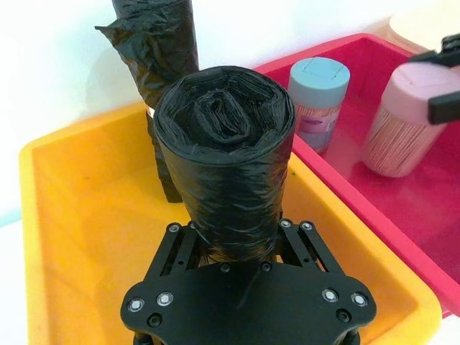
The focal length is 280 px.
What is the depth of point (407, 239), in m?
0.152
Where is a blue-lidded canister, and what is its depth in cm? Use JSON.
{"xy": [318, 80], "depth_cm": 23.5}
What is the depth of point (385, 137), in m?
0.221
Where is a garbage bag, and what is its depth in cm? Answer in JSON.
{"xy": [224, 120], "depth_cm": 10.8}
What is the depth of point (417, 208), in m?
0.244
